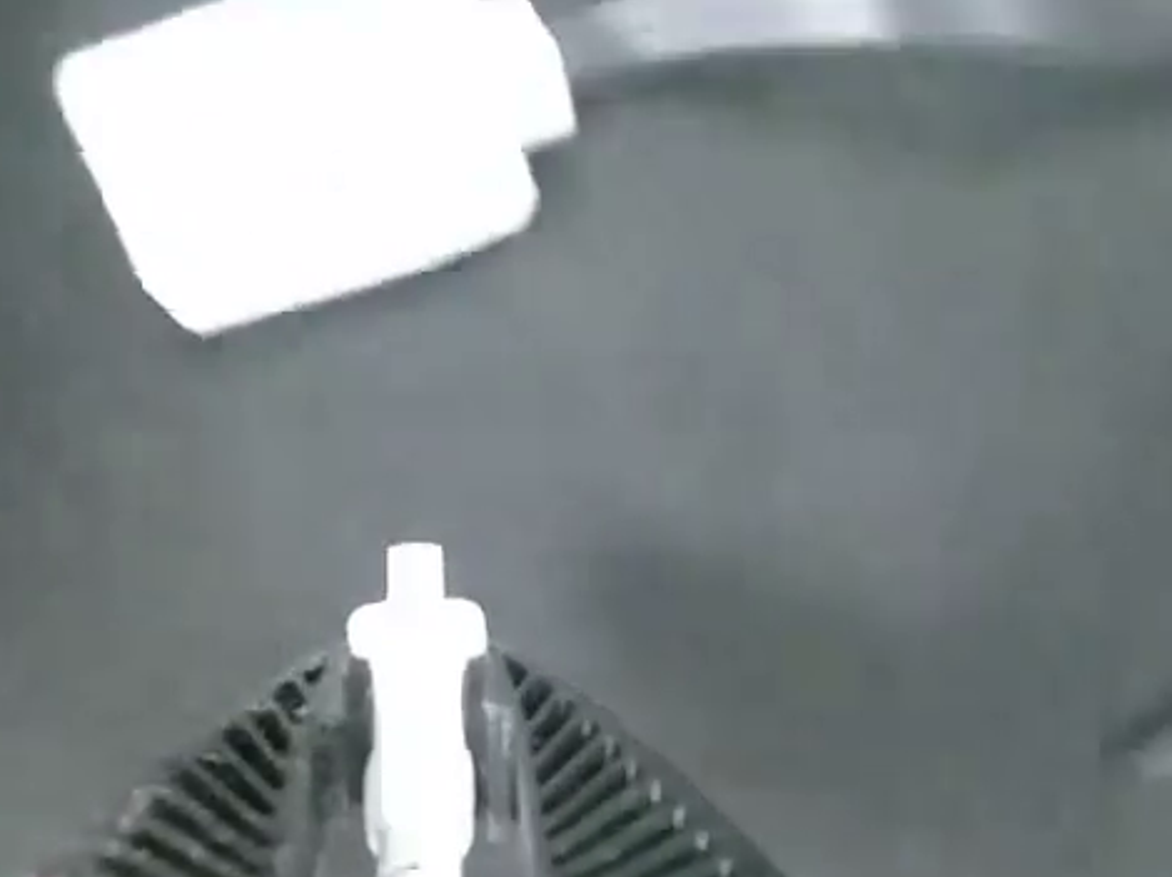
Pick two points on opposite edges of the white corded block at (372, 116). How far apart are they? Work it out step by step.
Real span ≈ 6.2 cm
Edges: (108, 212), (560, 48)
Span in pixels = √((560 − 108)² + (212 − 48)²) = 481 px
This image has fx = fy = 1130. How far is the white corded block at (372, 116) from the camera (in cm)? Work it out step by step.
Distance from the camera = focal length × real span / span in pixels = 1130 × 6.2 / 481 = 14.6 cm
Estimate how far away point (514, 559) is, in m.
0.180
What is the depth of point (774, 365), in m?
0.167
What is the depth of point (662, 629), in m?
0.185
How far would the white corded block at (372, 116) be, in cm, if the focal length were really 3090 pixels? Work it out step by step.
Distance from the camera = focal length × real span / span in pixels = 3090 × 6.2 / 481 = 39.8 cm
